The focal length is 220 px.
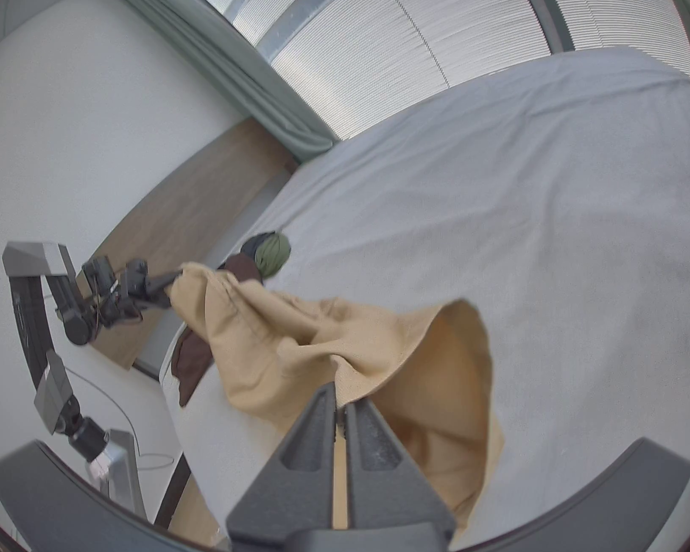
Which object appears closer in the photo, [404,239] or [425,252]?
[425,252]

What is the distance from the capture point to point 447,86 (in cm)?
79.9

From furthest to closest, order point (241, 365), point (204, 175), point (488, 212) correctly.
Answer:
point (204, 175) > point (488, 212) > point (241, 365)

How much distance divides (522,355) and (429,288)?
0.12 metres

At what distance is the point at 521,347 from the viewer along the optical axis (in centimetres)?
14.0

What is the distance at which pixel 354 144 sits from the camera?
2.895ft

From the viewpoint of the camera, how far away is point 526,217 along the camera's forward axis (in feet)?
0.64

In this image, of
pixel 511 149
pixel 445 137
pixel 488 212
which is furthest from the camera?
pixel 445 137

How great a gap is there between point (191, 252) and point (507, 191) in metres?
1.11

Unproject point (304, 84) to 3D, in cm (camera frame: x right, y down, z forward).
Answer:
(-22.3, -107.6, 97.2)

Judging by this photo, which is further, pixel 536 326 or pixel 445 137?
pixel 445 137

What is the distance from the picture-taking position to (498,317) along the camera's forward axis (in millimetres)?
166

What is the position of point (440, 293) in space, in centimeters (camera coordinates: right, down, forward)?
(10.0, 1.8, 21.9)

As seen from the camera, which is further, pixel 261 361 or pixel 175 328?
pixel 175 328

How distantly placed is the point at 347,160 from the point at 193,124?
0.97 metres

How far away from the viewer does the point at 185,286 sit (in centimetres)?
26.7

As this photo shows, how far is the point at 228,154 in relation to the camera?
3.344 feet

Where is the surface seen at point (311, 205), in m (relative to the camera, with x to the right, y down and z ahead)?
(-0.103, -0.218, 0.655)

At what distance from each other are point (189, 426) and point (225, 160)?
1.20 meters

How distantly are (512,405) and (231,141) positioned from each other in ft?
4.80

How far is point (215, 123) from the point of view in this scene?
1.02m

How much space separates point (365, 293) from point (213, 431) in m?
0.35

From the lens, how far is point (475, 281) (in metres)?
0.20
